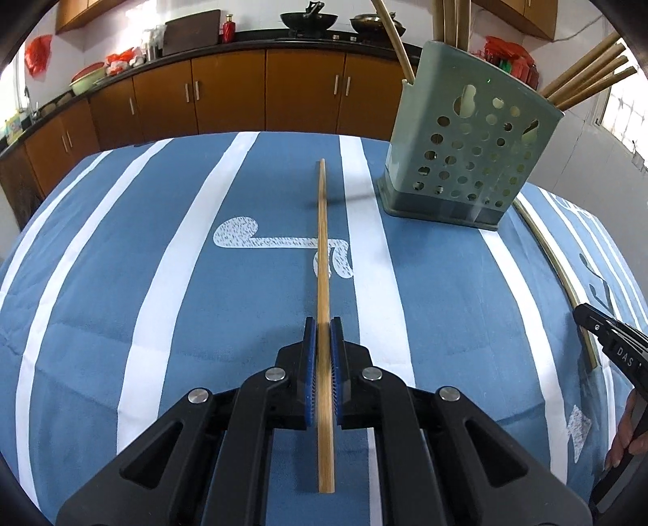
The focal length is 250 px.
Query: How long would a straight line from the point at (437,178) to the point at (275,239) be?
a) 3.4 cm
b) 6.7 cm
c) 13.2 cm
Result: c
Query: Is the point at (275,239) nearer to the camera than the point at (249,353), or the other way round?
a) the point at (275,239)
b) the point at (249,353)
Result: b
Query: Can you estimate how far the point at (515,353) is from the point at (335,124)?
a) 265.7 cm
b) 534.4 cm
c) 65.7 cm
d) 132.1 cm
Result: d
Query: delta depth the point at (335,124) vs the point at (152,393)?
a) 519.4 cm
b) 237.3 cm
c) 108.5 cm
Result: c
